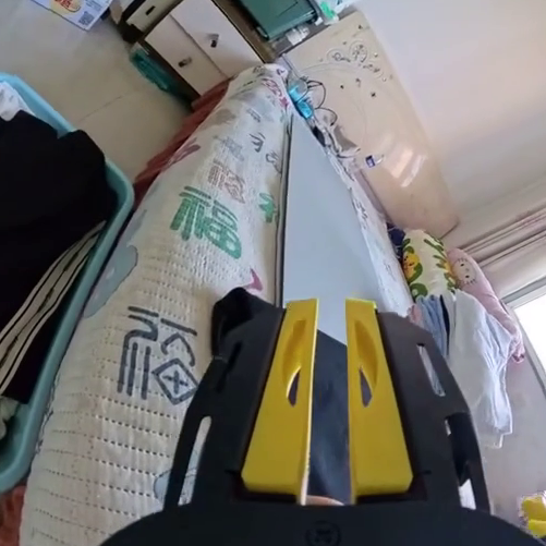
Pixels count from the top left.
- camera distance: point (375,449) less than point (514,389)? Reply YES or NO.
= YES
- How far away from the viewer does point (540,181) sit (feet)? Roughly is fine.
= 7
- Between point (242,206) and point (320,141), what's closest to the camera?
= point (242,206)
